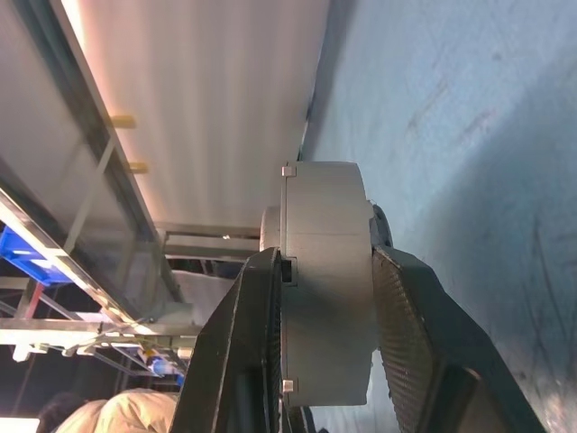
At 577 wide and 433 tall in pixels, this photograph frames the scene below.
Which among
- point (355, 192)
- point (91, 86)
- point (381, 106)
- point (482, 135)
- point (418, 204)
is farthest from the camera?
point (91, 86)

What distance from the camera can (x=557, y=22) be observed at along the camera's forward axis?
0.391ft

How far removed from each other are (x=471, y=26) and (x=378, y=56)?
0.146 meters

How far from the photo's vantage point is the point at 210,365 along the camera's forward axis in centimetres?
6.2

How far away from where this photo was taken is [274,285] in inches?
3.04

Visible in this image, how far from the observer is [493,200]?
0.145m

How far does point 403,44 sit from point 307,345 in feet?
0.766

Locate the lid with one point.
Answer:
(282, 280)

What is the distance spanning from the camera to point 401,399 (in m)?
0.074

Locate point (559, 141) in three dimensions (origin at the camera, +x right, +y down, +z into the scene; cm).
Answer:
(9.0, -2.5, 11.4)

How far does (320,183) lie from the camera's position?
0.112m

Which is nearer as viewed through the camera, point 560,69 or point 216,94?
point 560,69

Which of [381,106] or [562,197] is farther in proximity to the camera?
[381,106]

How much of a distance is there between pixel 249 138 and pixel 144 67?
25.7cm

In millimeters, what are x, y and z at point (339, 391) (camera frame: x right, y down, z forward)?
(16, 50, 102)

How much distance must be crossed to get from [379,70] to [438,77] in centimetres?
11.3

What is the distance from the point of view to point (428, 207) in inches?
7.86

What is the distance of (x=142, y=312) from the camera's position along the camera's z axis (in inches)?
38.23
